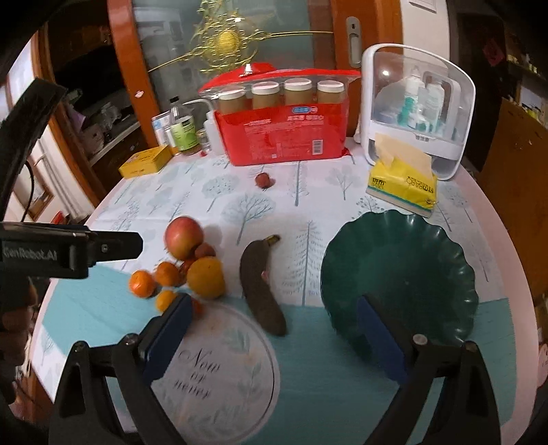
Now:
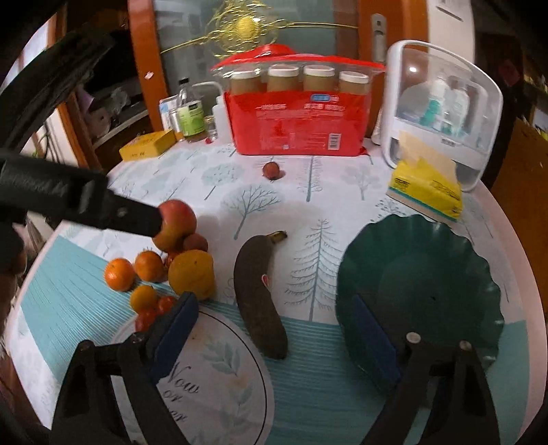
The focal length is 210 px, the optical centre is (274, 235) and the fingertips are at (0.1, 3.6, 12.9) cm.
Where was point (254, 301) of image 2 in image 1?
[257, 294]
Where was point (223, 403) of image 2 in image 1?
[239, 377]
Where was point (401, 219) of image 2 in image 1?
[377, 215]
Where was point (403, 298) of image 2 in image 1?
[380, 283]
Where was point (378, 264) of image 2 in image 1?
[357, 256]
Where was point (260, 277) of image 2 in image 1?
[260, 274]
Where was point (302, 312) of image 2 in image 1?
[296, 298]
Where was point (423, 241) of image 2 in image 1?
[398, 233]
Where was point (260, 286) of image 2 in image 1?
[260, 282]
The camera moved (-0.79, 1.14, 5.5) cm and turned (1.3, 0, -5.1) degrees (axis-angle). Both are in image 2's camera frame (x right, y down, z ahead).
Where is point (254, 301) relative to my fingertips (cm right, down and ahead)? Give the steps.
Match in image 1: (257, 294)
Lens distortion: small
Without the rotation = (257, 294) rotated by (-1.3, 0, 5.1) degrees = (251, 297)
Shift in y = 297 − 301 = -4 px, too small to triangulate
Estimated depth ≈ 18.3 cm
Right of the camera ≈ -1.8 cm
Down from the camera ≈ 5.9 cm
From the fingertips = (right, down, depth) − fingertips = (-1.8, 5.9, 18.3) − (0.1, 3.6, 12.9) = (-1.9, 2.3, 5.4) cm
Is that point where the fingertips would close? no
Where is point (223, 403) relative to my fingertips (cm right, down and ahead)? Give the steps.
Match in image 1: (239, 377)
Lens distortion: too large to triangulate
Estimated depth ≈ 14.1 cm
Right of the camera ≈ -4.7 cm
Down from the camera ≈ 15.2 cm
From the fingertips = (right, down, depth) − fingertips = (-4.7, 15.2, 14.1) − (0.1, 3.6, 12.9) = (-4.8, 11.6, 1.2) cm
Is that point where the fingertips would close? no
